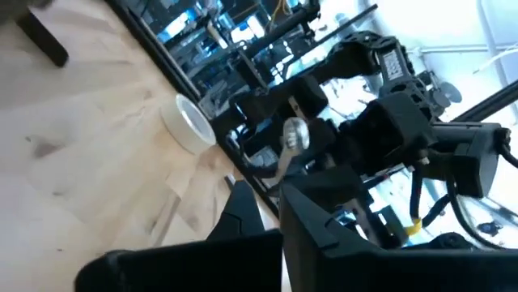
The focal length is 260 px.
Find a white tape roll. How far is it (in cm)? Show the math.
Position in the image: (186, 122)
Edge pixels: (170, 102), (206, 149)
Apparent span = sqrt((206 - 170)**2 + (149 - 102)**2) = 59 px
Physical span ~ 10.6 cm
Distance = focal length * physical span / apparent span = 260 * 10.6 / 59 = 46.7 cm
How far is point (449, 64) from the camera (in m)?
2.976
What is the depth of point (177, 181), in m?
0.383
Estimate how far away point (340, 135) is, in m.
0.260
